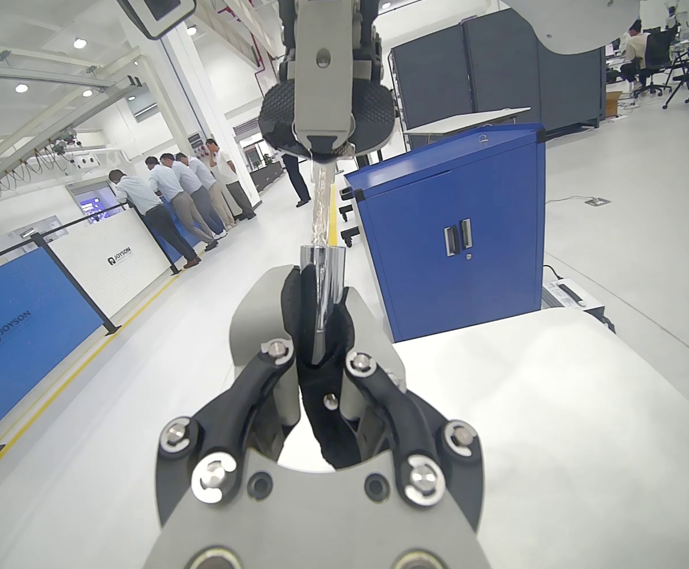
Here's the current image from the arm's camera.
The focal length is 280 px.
Tell me if the key @ x=320, y=210 is nearer to the camera than 0.2 feet.
Answer: No
How far away from the viewer does the lock @ x=327, y=261 sit? Tell me briefly.
Answer: Its depth is about 0.4 feet.
The spot at pixel x=133, y=207 closer than the spot at pixel x=177, y=494?
Answer: No
What's nearer the camera in this picture, the spot at pixel x=512, y=41 or the spot at pixel x=434, y=248? Tell me briefly.
Answer: That's the spot at pixel x=434, y=248.
From the viewpoint of this shot, is the spot at pixel x=301, y=214 under 30 feet away?
Answer: Yes
Estimate how far the lock @ x=327, y=261 lies from the spot at pixel x=512, y=41 in the physical scene. Tell me briefly.
Answer: They're about 14.9 feet apart.
How far does the key @ x=320, y=210 sit from the spot at pixel x=434, y=248? Tell me briefly.
Answer: Just about 3.2 feet.
What is the distance between the camera and the spot at pixel x=43, y=51? Tell me briefly.
Answer: It's 11.1 feet away.
